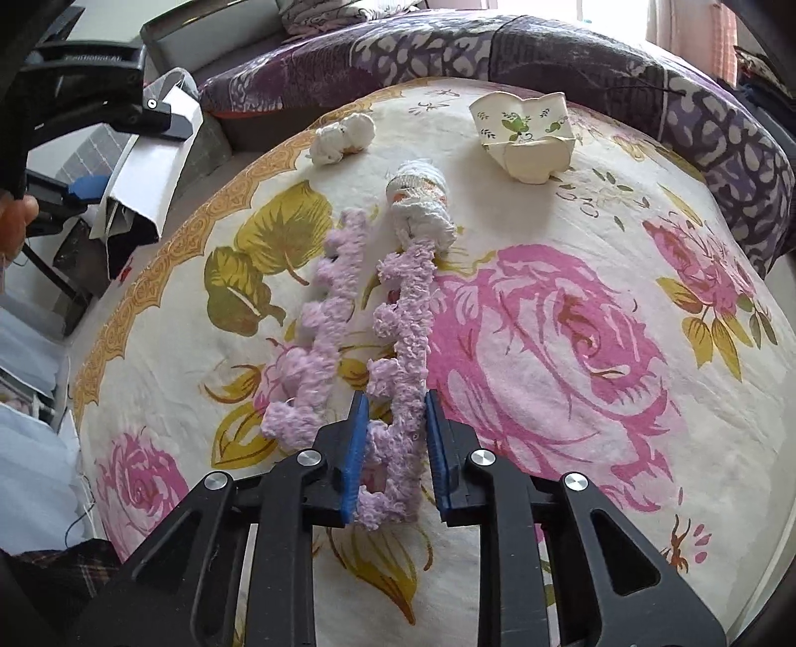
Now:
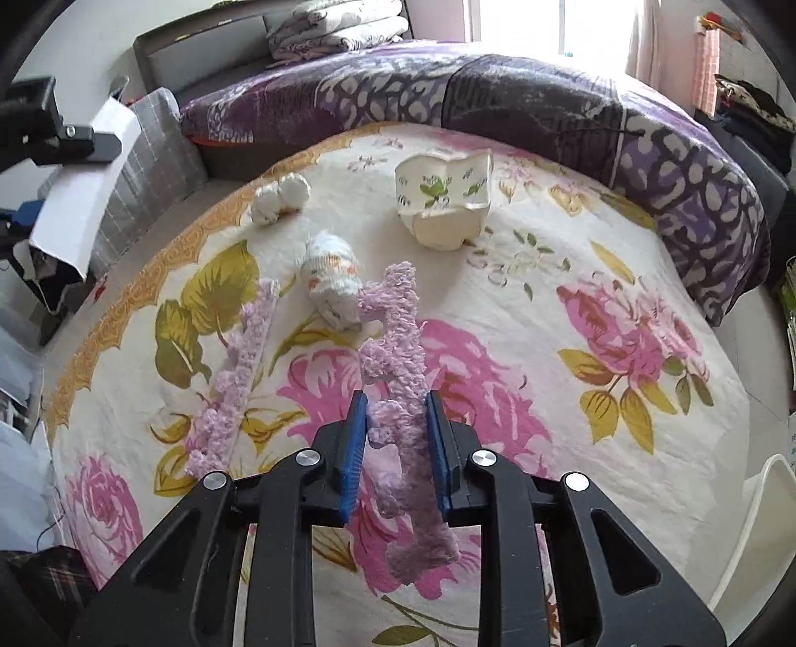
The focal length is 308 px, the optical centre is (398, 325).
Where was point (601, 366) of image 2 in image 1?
[692, 295]
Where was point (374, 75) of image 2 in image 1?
[413, 33]
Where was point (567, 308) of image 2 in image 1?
[655, 241]
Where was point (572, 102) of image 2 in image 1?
[617, 60]
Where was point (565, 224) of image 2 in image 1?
[635, 167]
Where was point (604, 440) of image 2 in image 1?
[706, 365]
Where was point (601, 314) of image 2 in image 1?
[683, 248]
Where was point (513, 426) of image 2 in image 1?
[634, 348]
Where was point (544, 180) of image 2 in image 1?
[604, 129]
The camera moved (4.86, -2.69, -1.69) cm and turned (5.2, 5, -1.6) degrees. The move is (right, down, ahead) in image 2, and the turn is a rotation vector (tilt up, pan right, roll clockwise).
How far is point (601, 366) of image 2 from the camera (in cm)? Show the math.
In image 1: (692, 295)
Lens distortion: too large to triangulate
Estimated depth ~ 15.9 cm
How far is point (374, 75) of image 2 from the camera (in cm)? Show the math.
In image 1: (413, 33)
Lens distortion: too large to triangulate
Estimated depth ~ 41.1 cm
